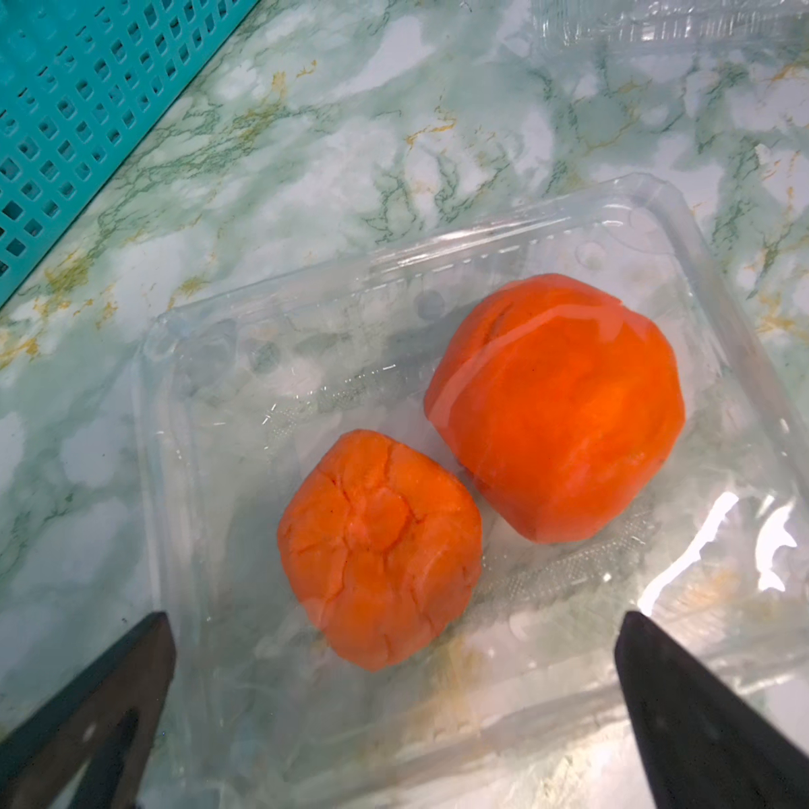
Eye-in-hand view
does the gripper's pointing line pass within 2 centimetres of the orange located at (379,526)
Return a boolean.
True
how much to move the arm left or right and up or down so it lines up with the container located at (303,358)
Left 3.6 centimetres, up 0.7 centimetres
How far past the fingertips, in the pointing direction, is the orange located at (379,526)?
3.6 centimetres
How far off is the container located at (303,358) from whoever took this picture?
19.7 centimetres
